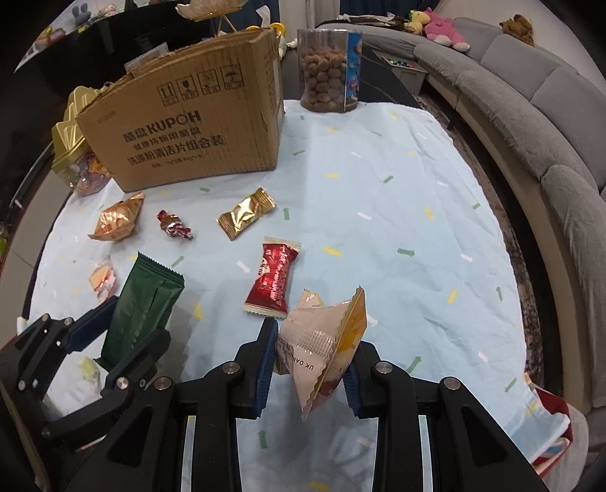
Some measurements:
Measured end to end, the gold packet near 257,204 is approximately 54 millimetres.
